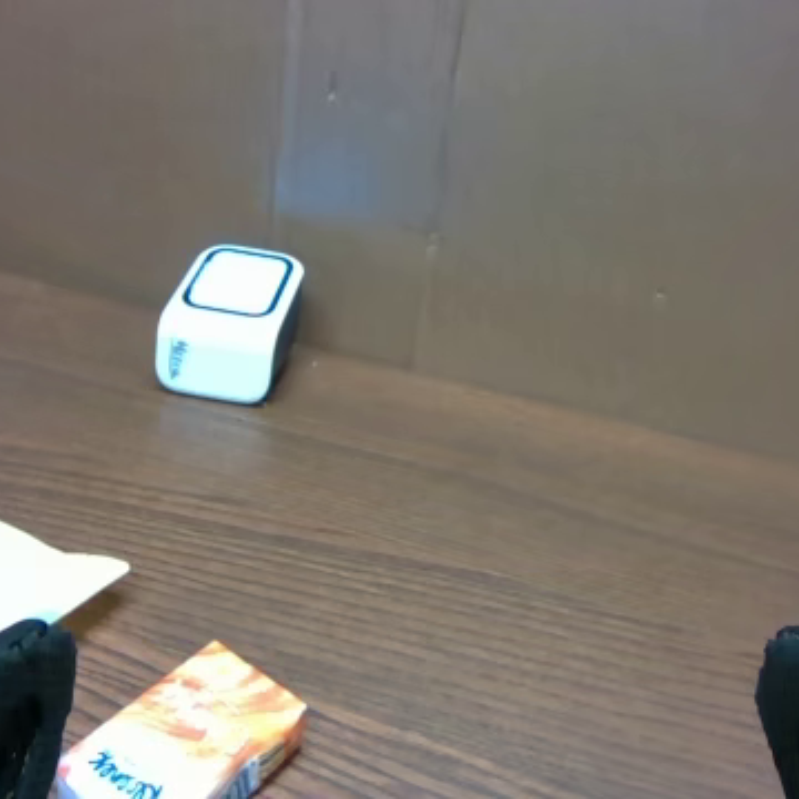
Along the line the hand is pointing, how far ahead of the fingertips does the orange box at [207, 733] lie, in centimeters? 11.2 centimeters.
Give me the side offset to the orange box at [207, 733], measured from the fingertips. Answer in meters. 0.077 meters to the left.
